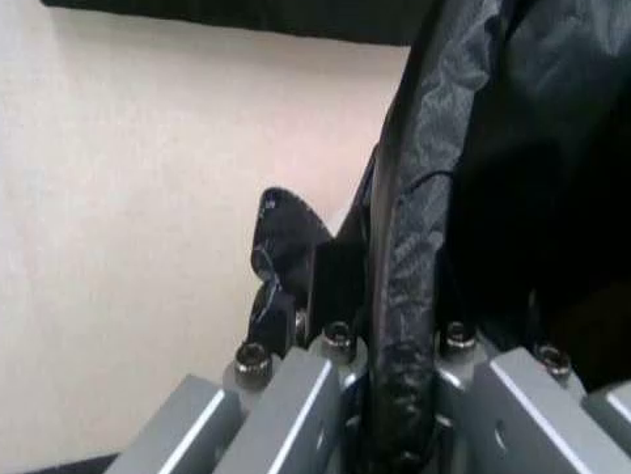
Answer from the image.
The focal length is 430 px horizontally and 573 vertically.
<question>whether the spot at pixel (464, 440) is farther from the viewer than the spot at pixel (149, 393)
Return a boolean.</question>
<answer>false</answer>
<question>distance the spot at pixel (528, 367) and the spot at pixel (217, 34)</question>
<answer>261 millimetres</answer>
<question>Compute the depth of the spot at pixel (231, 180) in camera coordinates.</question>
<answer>340 millimetres</answer>
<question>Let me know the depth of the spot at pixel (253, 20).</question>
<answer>266 millimetres</answer>
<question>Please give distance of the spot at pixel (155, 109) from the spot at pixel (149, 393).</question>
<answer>234 millimetres</answer>
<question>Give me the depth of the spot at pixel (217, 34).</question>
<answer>285 millimetres</answer>
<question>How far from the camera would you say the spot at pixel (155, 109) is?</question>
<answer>298 millimetres</answer>
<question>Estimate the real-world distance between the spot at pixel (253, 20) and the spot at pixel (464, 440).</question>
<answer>232 millimetres</answer>
